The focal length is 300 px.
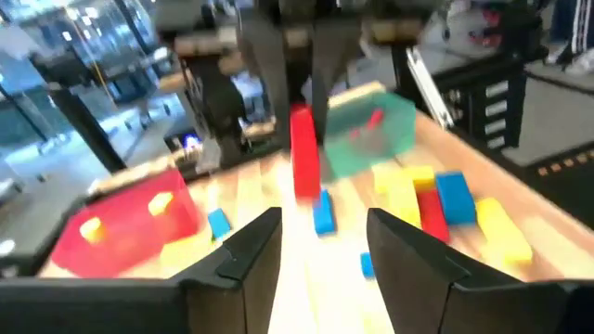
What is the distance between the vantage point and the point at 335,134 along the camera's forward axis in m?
0.556

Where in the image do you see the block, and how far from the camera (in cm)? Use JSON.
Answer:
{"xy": [303, 159], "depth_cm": 15.9}

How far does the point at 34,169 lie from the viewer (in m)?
3.691

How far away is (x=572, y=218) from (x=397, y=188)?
0.552 feet

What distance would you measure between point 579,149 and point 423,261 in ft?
6.196

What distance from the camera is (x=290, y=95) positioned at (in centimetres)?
20.5

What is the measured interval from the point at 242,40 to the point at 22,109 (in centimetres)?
488.4

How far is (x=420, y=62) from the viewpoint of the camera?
526 mm

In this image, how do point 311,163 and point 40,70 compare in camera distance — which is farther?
point 40,70

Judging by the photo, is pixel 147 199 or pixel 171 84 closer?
pixel 147 199

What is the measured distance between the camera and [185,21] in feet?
0.600

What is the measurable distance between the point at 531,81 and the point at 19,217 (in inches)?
171.98

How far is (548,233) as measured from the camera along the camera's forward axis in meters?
0.289

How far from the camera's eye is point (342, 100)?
0.696 meters

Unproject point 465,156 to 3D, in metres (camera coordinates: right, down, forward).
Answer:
(0.232, -0.019, 0.418)

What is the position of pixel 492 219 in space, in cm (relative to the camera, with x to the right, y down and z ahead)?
(19.6, 5.1, 30.3)

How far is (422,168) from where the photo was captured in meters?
0.402

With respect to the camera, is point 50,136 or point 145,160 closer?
point 145,160
